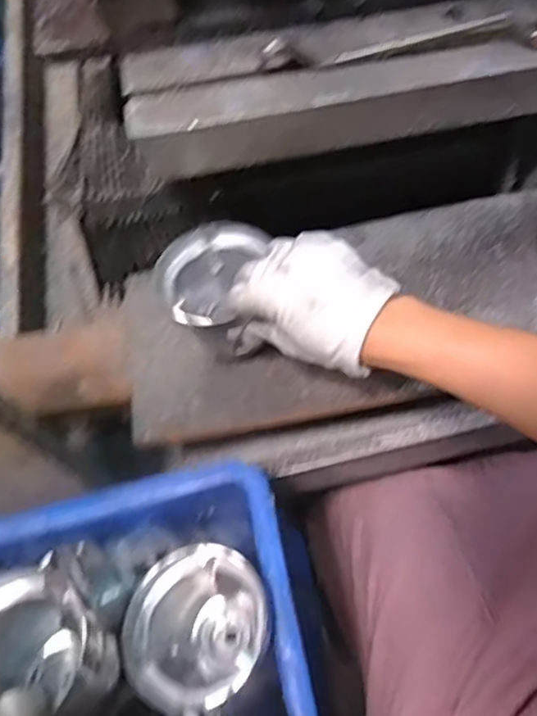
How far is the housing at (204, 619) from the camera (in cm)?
43.4
